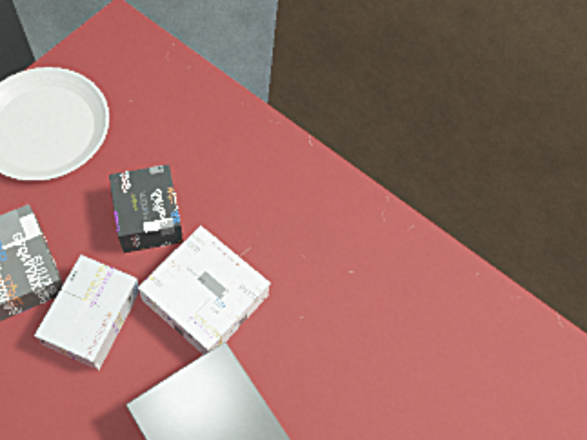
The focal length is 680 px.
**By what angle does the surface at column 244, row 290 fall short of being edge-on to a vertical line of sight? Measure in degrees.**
89

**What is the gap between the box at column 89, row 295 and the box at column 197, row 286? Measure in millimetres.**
6

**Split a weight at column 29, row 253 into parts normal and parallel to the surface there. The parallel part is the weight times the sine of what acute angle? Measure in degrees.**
0

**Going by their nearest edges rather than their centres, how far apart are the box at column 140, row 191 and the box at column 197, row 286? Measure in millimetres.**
12

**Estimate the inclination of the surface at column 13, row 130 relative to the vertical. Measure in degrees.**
90

